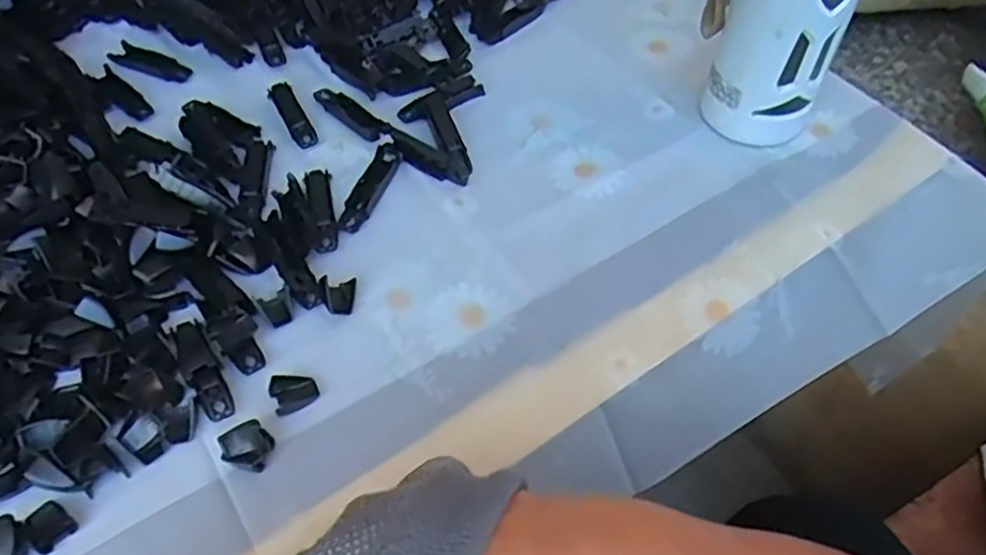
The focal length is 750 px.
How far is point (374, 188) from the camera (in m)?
0.472
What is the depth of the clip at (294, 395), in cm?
38.9
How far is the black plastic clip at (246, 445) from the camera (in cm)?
36.4
